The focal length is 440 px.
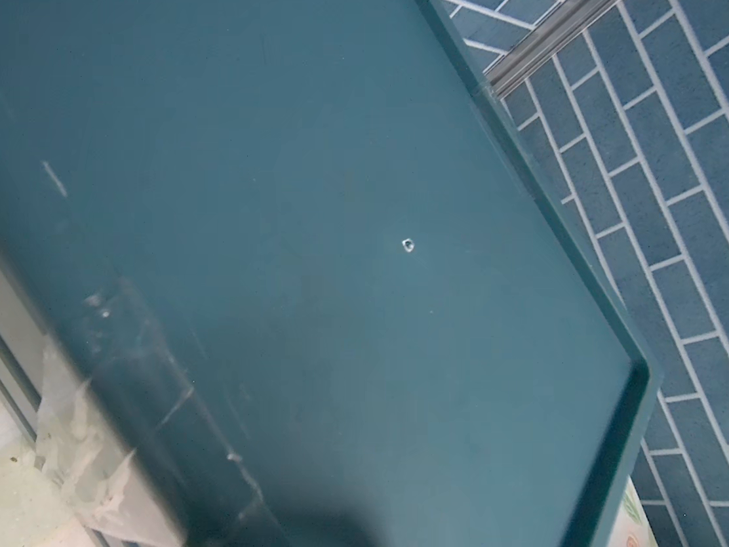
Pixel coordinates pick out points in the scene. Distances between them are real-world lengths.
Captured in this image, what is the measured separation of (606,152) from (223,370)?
697 mm

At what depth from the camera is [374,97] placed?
0.155 meters

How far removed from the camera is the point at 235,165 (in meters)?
0.108

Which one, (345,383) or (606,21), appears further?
(606,21)

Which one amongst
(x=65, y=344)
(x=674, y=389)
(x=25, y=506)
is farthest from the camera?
(x=674, y=389)

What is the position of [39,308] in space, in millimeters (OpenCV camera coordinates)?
(-57, 6, 69)

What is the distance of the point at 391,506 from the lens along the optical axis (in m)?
0.102

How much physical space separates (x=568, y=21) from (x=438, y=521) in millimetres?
704

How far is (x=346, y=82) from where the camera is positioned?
0.486 ft

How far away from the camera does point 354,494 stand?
3.81 inches

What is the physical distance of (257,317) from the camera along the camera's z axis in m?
0.097

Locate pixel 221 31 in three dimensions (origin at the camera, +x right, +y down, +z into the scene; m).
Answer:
(-0.040, -0.062, 0.121)

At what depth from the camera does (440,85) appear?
183 mm

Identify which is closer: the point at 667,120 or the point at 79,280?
the point at 79,280

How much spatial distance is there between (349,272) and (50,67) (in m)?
0.082

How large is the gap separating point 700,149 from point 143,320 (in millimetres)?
692

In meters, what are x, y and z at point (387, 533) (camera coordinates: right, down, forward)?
(0.005, 0.056, 0.099)

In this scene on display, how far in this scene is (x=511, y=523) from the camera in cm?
12.7

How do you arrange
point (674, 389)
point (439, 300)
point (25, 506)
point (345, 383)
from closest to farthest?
point (345, 383) < point (439, 300) < point (25, 506) < point (674, 389)

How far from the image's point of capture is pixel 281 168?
0.386 feet

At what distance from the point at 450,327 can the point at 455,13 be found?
53.9 cm

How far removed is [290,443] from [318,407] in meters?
0.011

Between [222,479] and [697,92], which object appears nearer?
[222,479]
